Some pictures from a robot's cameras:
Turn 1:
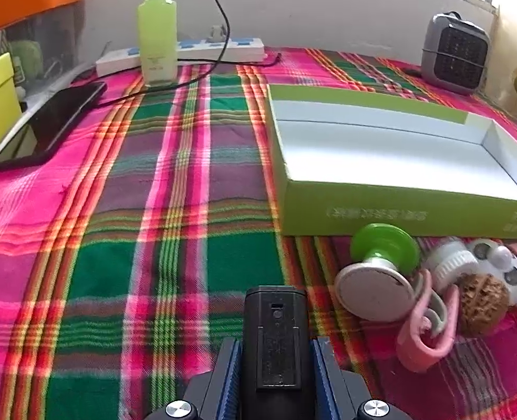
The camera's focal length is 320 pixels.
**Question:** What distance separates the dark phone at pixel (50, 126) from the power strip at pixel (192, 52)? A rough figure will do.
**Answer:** Around 238 millimetres

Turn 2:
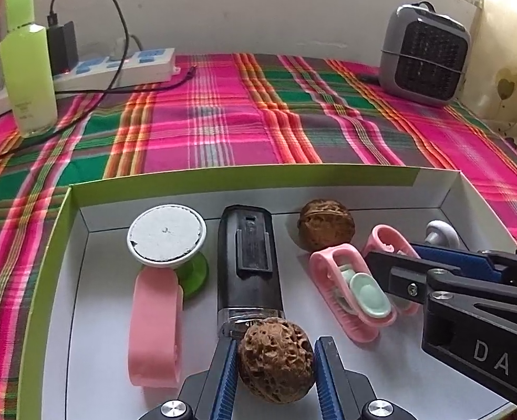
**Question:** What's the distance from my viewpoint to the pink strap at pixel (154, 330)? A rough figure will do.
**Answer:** Around 108 millimetres

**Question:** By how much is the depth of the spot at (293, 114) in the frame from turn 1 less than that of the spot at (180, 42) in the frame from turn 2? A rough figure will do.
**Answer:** 226 millimetres

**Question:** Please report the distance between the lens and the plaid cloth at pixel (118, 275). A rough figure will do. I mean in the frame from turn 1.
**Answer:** Around 152 millimetres

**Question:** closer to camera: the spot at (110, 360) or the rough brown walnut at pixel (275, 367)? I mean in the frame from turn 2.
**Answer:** The rough brown walnut at pixel (275, 367)

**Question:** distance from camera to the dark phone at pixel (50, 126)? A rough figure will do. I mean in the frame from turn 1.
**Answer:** Around 273 millimetres

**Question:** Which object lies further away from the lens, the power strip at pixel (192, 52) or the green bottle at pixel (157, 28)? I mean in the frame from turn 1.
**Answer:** The power strip

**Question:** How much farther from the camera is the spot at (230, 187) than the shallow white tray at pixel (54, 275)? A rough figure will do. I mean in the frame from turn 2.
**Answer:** Around 51 millimetres

